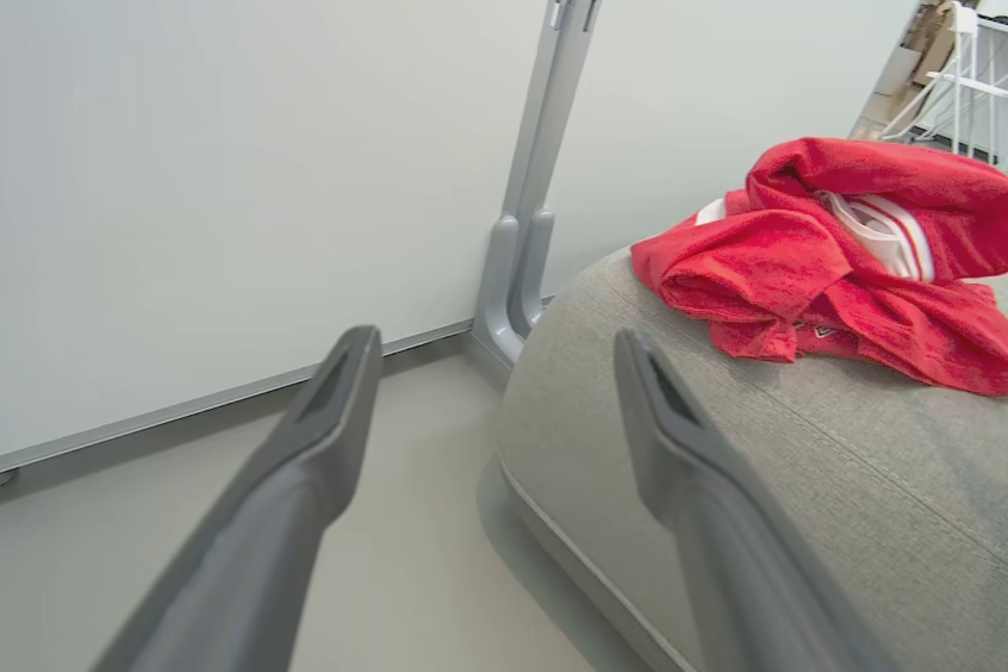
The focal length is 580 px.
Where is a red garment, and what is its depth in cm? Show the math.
Position in the image: (763, 265)
Endpoints: (824, 353), (857, 141)
Span in the image = √((857 - 824)² + (353 - 141)²) = 215 px
Real span ≈ 14.3 cm
Distance = focal length × real span / span in the image = 580 × 14.3 / 215 = 38.6 cm
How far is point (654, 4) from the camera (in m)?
0.709
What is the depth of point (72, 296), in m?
0.473
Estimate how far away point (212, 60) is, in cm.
44.5
